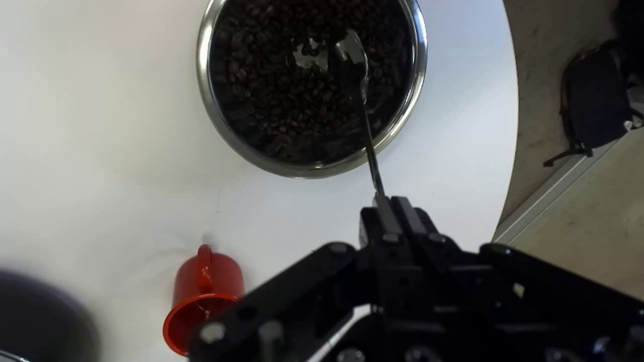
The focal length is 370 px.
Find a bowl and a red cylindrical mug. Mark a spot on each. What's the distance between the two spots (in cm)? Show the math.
Bowl: at (213, 89), depth ≈ 32.9 cm
Red cylindrical mug: at (209, 282), depth ≈ 37.9 cm
Offset across the image ≈ 18.6 cm
Depth offset = 37.9 - 32.9 = 5.0 cm
Distance = √(offset across the image² + depth offset²) = √(18.6² + 5.0²) = 19.3 cm
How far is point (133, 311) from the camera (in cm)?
44.1
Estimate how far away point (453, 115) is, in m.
0.443
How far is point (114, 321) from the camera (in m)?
0.440
